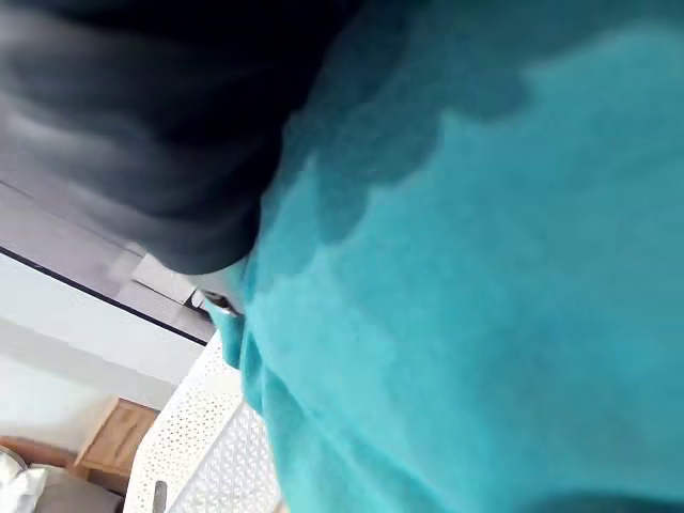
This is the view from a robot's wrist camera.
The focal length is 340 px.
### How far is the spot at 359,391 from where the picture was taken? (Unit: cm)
6.4cm, roughly.

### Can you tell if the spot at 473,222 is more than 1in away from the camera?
yep

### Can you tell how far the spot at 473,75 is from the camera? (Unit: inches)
Its depth is about 2.4in.

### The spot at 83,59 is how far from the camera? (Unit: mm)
Roughly 82mm from the viewpoint.

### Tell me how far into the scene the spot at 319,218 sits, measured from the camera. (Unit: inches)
Roughly 2.6in from the viewpoint.

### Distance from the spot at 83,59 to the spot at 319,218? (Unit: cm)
7.3cm or so.

